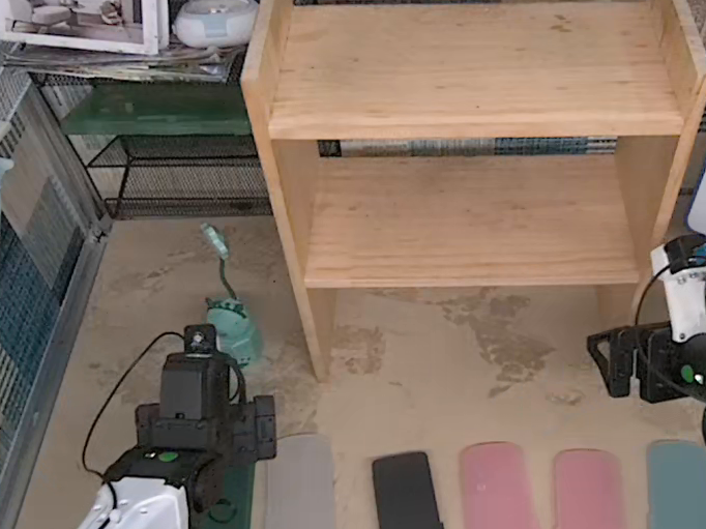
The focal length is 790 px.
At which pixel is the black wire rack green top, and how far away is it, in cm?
(155, 150), 117.1 cm
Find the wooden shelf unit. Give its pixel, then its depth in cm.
(401, 143), 118.5 cm
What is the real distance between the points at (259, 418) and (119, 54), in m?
0.422
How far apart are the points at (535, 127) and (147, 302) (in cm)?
68.7
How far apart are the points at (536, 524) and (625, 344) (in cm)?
31.3
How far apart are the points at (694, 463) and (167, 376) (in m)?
0.622
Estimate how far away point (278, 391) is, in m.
1.024
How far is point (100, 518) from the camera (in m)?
0.558
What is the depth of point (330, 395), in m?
1.028
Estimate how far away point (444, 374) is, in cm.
103.7
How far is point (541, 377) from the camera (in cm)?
103.8
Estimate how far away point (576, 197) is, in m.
0.950
